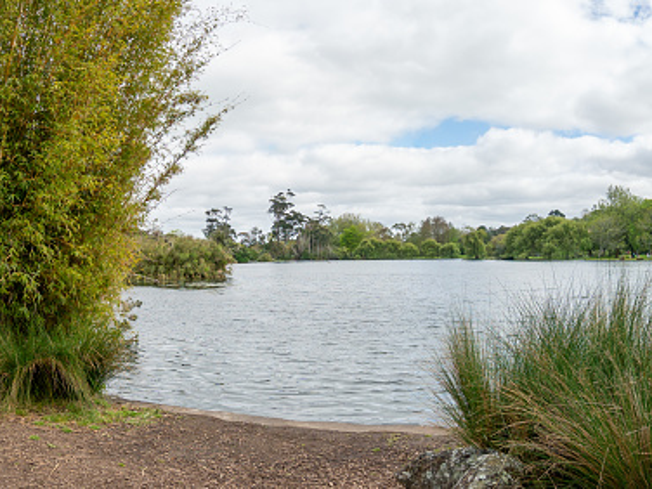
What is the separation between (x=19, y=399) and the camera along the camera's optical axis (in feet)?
19.5

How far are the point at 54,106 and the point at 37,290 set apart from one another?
2031 millimetres

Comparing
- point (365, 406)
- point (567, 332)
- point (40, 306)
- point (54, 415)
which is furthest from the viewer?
point (365, 406)

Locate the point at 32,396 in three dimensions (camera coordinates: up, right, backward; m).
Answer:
(-1.55, -3.00, -6.14)

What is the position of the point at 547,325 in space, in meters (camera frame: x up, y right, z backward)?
(-0.54, 1.47, -4.33)

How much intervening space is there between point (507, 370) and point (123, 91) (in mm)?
5870

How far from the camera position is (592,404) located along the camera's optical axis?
3362mm

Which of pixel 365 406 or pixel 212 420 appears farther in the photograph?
pixel 365 406

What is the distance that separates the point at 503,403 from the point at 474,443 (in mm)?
365

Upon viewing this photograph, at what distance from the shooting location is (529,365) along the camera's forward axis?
4074mm

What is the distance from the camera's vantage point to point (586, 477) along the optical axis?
3.40 metres

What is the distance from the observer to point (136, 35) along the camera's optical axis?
7.67 metres

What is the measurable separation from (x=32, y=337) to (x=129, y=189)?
93.6 inches

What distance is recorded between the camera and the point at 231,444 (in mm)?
5672

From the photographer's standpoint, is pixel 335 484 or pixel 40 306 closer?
pixel 335 484

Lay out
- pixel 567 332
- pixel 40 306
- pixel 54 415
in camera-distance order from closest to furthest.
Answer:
pixel 567 332 < pixel 54 415 < pixel 40 306

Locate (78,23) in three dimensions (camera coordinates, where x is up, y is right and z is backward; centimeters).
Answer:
(247, -276, -677)

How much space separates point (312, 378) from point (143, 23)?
6018 mm

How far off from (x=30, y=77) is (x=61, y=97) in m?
0.46

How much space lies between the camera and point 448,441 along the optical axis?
17.2ft

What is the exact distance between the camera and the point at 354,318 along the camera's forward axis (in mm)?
19744

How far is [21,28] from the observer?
20.7ft
